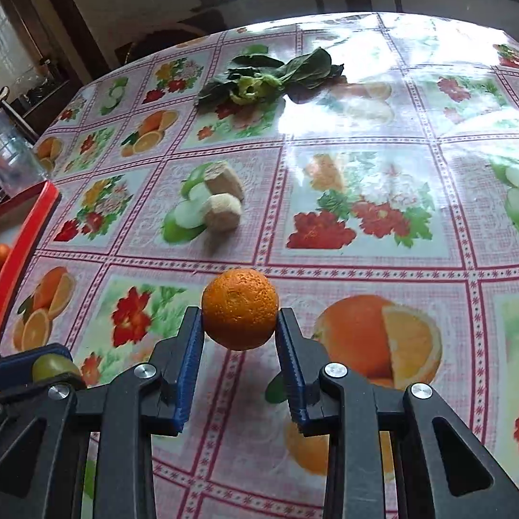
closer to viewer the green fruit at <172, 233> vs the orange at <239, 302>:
the orange
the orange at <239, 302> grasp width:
3.0 cm
